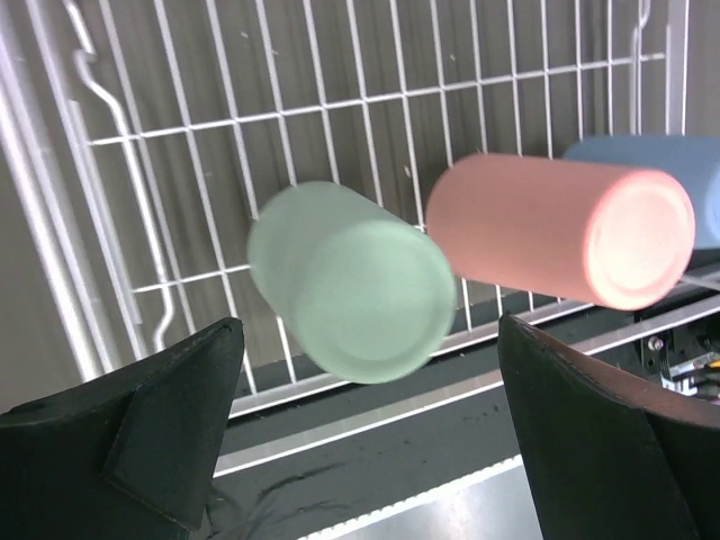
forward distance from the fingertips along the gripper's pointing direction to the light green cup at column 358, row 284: 1.2 cm
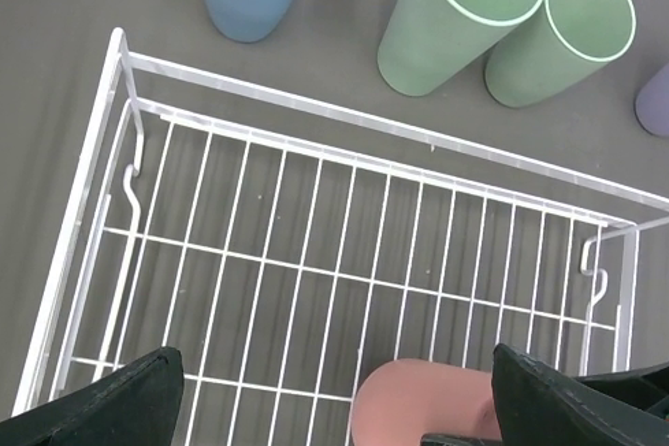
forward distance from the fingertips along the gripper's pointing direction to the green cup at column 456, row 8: 26.4 cm
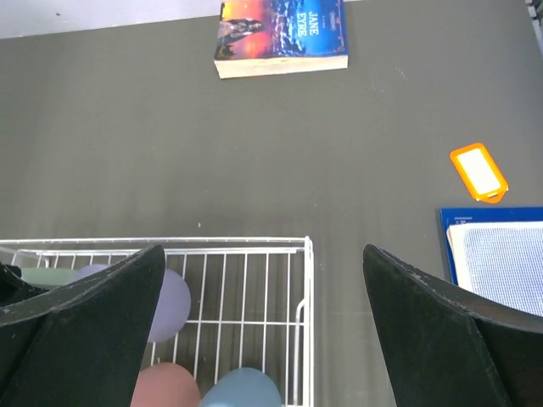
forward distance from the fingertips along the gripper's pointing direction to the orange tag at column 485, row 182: 22.8 cm
